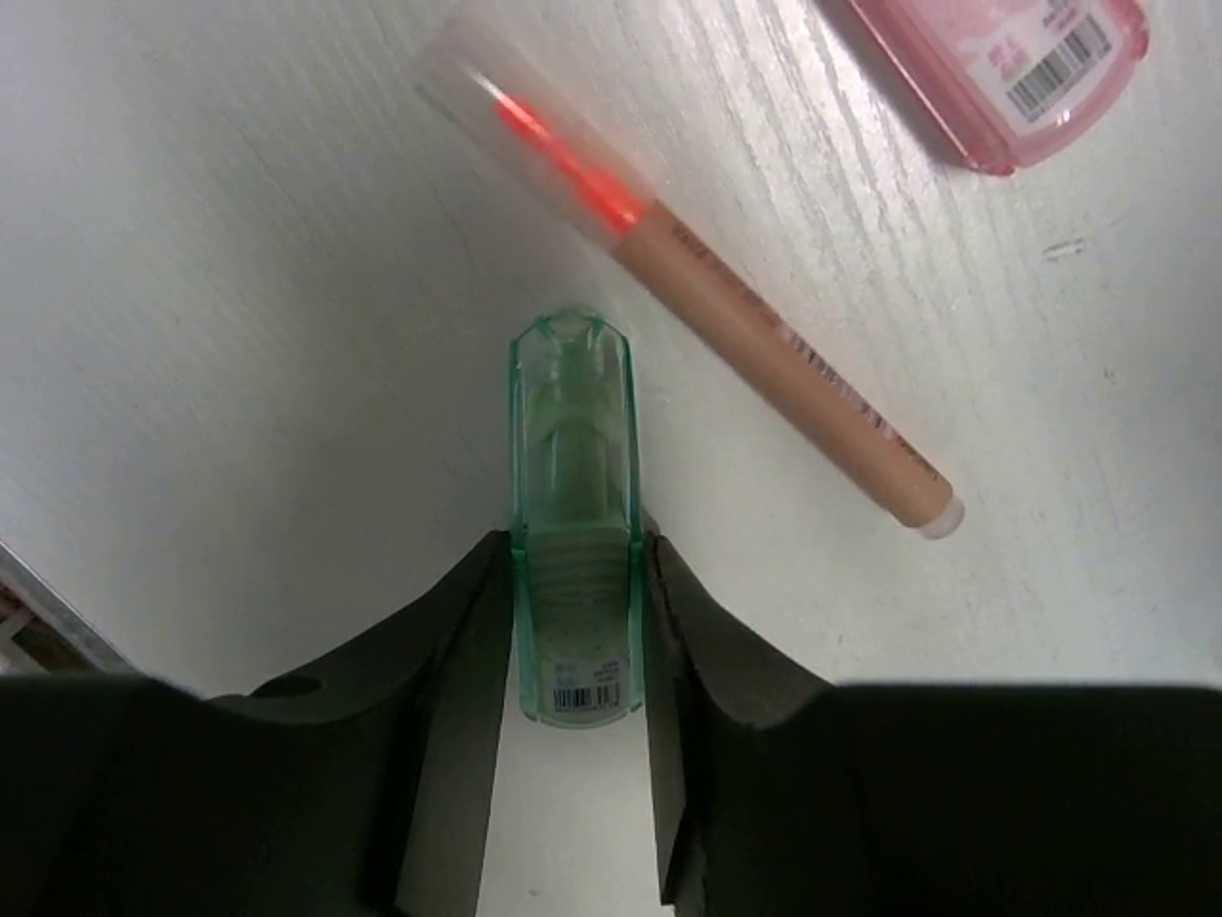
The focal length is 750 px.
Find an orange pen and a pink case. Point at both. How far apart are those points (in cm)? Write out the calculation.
Orange pen: at (472, 71), depth ≈ 11.2 cm
Pink case: at (1016, 77), depth ≈ 10.1 cm
Offset in the image plane ≈ 7.7 cm
Depth offset = 11.2 − 10.1 = 1.1 cm
Total distance = √(offset in the image plane² + depth offset²) = √(7.7² + 1.1²) = 7.8 cm
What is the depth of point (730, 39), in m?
0.110
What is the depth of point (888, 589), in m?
0.153
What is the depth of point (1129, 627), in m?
0.157
